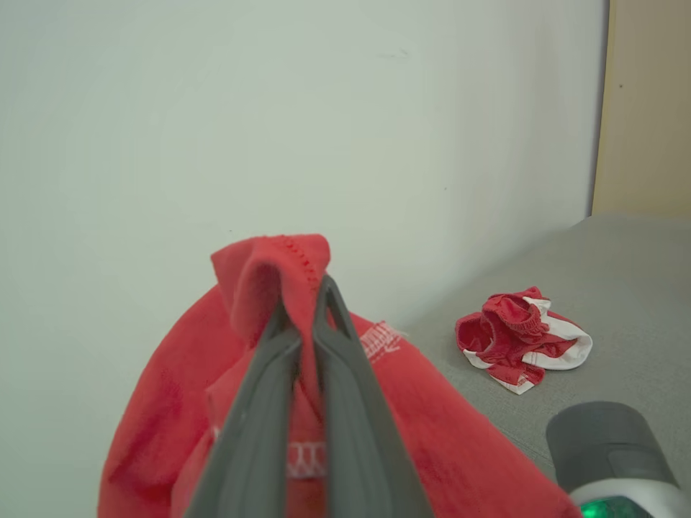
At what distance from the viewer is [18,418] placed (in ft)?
1.352

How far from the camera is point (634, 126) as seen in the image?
1117mm

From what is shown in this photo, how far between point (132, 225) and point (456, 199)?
0.786 metres

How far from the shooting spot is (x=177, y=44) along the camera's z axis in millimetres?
466

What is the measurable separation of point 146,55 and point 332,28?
32.9 centimetres

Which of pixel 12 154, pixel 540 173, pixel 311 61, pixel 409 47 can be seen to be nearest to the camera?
pixel 12 154

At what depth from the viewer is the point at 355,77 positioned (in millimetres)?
674

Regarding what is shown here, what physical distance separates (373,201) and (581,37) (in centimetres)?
99.4

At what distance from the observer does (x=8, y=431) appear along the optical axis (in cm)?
40.6

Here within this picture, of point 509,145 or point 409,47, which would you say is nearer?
point 409,47

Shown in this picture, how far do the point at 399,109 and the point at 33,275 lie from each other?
0.722 metres

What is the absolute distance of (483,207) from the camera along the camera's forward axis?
104.8 cm

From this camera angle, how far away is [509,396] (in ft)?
1.679

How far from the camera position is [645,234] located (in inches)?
36.52

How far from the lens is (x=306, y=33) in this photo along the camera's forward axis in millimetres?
591

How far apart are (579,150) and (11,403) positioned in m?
1.738

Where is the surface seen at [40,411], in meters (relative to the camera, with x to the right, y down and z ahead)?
(-0.437, 0.220, 0.430)

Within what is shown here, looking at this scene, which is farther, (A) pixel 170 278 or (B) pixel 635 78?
(B) pixel 635 78

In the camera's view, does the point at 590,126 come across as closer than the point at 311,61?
No

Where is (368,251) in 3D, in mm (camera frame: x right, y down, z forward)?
(51, -17, 798)

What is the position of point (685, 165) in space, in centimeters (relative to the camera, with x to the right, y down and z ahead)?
(95.1, -26.1, 103.1)

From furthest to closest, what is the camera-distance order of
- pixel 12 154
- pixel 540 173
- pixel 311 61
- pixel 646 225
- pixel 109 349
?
pixel 540 173 > pixel 646 225 > pixel 311 61 > pixel 109 349 > pixel 12 154

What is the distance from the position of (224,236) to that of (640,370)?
65.5 cm
